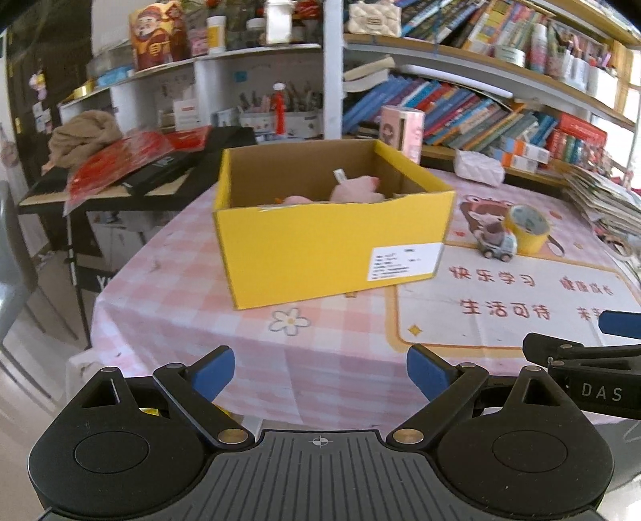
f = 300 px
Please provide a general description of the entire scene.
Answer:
A table with a pink and white checked cloth stands in a cluttered room, holding an open container, a roll of tape and a small toy vehicle. Shelves filled with books and assorted items line the background. Black gripper parts with blue pads are visible in the foreground.
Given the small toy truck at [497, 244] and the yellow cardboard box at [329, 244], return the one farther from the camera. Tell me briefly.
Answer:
Probably the small toy truck.
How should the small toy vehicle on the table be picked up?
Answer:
It should be grasped gently by the sides of its body, without pressing on the wheels.
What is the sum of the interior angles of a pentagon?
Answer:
540 degrees
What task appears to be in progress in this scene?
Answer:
Sorting small items on a table
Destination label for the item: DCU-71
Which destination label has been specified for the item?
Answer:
The specified destination label is DCU-71.
